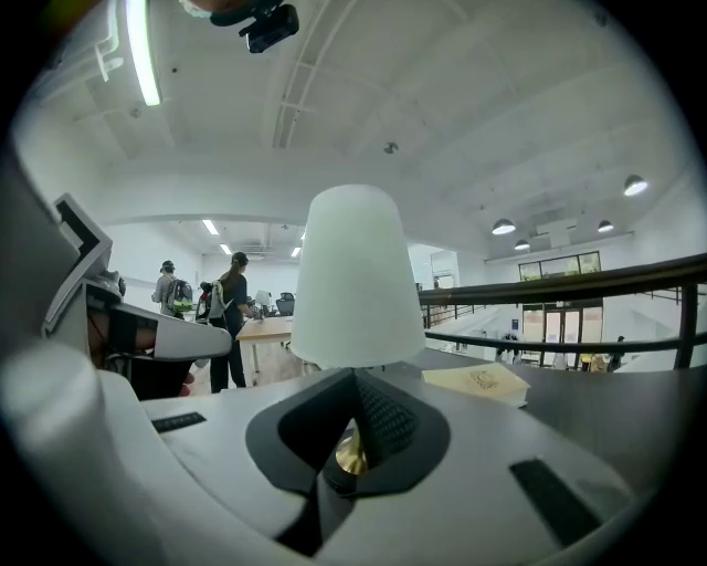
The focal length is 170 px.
From the viewpoint of this photo, point (x=453, y=153) is two hundred thirty-seven centimetres away.
Point (x=255, y=178) lies at roughly one hundred ninety centimetres from the camera.
Point (x=467, y=223) lies at a distance from point (x=453, y=153) of about two hundred forty-one centimetres.
Point (x=419, y=198) and point (x=283, y=175) sit about two hundred seventy centimetres from each other.
Point (x=283, y=175) sits two hundred eight centimetres from the camera.
The distance separating point (x=335, y=168) and point (x=265, y=148) is roughly one hundred fifteen centimetres.
